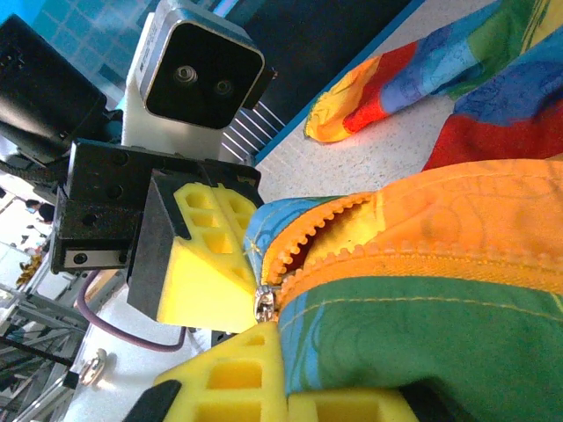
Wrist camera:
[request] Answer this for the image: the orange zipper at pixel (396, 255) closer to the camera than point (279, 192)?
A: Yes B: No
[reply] A
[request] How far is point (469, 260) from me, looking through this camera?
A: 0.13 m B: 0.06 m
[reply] B
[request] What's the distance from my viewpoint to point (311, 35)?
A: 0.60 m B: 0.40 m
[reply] A
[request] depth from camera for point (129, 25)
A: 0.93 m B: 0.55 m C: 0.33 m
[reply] B
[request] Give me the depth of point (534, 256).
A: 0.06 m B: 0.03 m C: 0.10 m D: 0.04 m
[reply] A
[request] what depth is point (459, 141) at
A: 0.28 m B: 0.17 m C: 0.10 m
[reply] A
